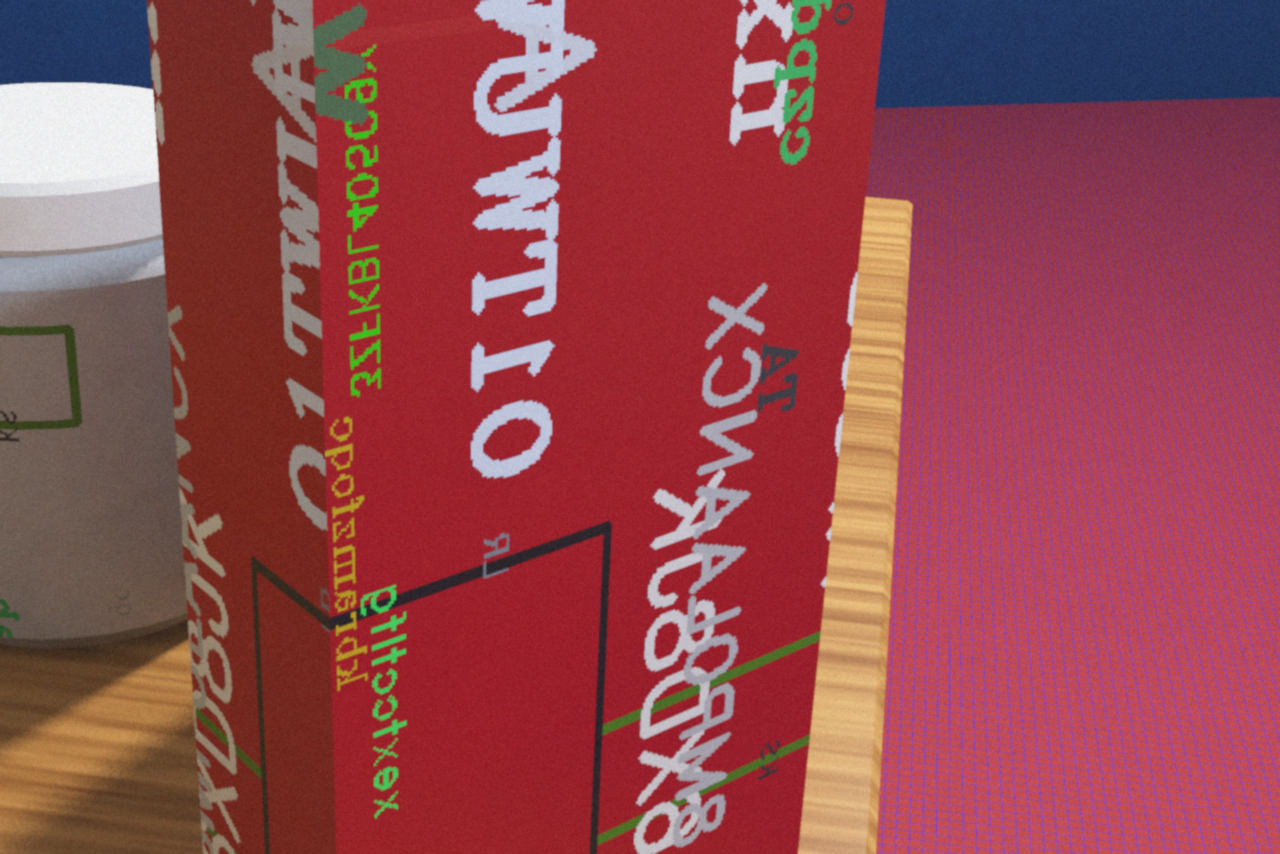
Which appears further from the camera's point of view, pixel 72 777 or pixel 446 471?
pixel 72 777

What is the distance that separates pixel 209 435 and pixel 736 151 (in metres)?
0.080

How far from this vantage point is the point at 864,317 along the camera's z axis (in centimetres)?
59.6

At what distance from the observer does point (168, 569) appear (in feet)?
1.289

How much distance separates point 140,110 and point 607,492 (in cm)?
19.5

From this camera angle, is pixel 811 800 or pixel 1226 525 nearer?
pixel 811 800

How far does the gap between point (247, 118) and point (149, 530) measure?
18.9 cm

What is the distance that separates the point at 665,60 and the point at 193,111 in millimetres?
59

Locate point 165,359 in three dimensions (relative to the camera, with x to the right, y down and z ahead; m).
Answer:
(-0.096, -0.014, 0.374)

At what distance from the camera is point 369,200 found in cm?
21.2

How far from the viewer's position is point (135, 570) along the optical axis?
388 mm

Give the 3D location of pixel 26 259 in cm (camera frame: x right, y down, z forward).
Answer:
(-11.9, -3.3, 35.7)

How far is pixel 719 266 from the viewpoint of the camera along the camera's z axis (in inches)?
9.97

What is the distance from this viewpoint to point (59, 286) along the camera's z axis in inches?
14.05

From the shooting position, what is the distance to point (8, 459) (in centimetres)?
37.0

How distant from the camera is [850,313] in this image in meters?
0.275

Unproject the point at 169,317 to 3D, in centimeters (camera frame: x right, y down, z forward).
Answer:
(-6.3, -1.5, 24.6)

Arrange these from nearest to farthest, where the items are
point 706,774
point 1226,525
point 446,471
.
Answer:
1. point 446,471
2. point 706,774
3. point 1226,525

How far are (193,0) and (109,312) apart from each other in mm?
156

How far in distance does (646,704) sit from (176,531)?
152 millimetres

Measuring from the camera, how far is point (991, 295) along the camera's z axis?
3.123m

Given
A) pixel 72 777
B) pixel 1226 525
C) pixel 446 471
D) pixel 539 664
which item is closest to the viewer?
pixel 446 471

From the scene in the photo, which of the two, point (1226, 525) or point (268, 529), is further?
point (1226, 525)
